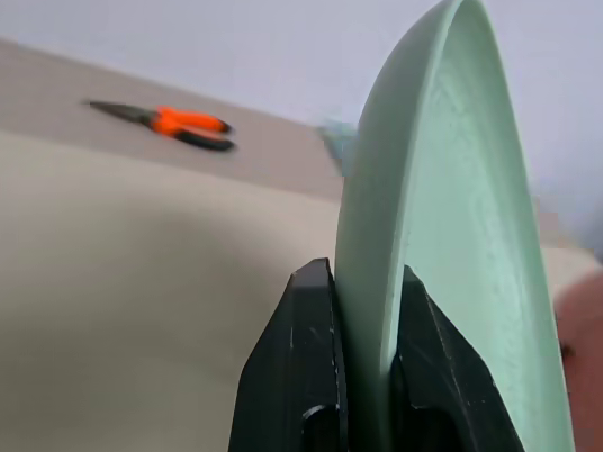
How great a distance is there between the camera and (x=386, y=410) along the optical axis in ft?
0.210

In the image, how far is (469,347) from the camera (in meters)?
0.065

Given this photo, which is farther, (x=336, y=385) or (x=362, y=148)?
(x=362, y=148)

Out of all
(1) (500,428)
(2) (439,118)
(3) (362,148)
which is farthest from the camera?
(2) (439,118)

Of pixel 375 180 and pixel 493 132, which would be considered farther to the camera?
pixel 493 132

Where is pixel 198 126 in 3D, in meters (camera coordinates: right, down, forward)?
(-0.120, -0.117, 0.522)

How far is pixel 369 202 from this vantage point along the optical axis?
0.242 feet

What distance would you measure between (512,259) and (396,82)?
167 mm

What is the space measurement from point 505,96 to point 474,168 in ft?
0.107

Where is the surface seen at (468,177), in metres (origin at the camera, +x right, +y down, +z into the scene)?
(0.073, -0.022, 0.194)

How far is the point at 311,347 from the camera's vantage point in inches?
2.47

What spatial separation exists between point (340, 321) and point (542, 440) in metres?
0.186

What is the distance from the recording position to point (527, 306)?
220 millimetres

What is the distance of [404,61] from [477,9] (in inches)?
3.18

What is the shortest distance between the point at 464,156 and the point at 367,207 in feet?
0.429

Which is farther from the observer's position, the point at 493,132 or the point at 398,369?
the point at 493,132

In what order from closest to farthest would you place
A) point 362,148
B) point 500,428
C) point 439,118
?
point 500,428
point 362,148
point 439,118

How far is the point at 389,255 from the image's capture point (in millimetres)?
68

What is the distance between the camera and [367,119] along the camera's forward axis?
0.086m

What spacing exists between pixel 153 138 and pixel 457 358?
1.571 ft

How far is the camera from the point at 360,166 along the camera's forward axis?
3.15 inches

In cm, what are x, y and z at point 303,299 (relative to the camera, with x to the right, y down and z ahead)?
(0.0, 1.2, 7.2)

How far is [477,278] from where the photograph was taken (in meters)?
0.200
